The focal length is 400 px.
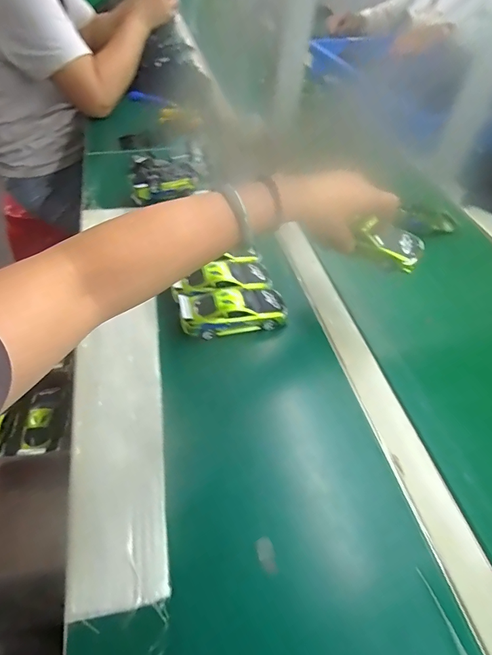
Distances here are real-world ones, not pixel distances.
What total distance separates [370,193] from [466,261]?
0.312 metres

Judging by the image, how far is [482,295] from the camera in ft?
2.075

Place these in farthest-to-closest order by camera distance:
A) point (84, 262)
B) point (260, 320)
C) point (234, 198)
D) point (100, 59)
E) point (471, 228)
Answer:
1. point (100, 59)
2. point (471, 228)
3. point (260, 320)
4. point (234, 198)
5. point (84, 262)

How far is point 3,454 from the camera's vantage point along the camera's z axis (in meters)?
0.576

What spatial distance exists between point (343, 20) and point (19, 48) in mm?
1120

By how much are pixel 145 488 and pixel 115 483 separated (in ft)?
0.099

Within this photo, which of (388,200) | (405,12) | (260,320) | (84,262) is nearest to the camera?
(84,262)

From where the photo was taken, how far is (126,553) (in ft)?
1.092

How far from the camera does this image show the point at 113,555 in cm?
33.2

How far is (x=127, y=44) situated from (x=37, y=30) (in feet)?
0.628

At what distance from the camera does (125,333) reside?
1.574 ft

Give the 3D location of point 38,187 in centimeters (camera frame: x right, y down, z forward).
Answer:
(-53.2, -36.0, 98.8)

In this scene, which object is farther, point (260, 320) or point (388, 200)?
point (260, 320)

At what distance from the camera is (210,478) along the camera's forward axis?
0.641m

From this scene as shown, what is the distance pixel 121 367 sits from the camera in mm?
461

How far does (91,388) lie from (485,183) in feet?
2.355

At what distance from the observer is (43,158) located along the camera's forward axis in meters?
0.945

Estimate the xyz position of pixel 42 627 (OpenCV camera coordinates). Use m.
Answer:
(-0.207, 0.305, 0.411)

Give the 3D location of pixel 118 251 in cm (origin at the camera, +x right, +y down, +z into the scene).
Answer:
(-10.1, -6.0, 30.9)

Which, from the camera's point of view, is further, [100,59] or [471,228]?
[100,59]

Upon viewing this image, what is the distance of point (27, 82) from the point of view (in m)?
0.826

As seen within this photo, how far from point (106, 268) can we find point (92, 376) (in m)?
0.193

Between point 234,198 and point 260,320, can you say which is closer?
point 234,198
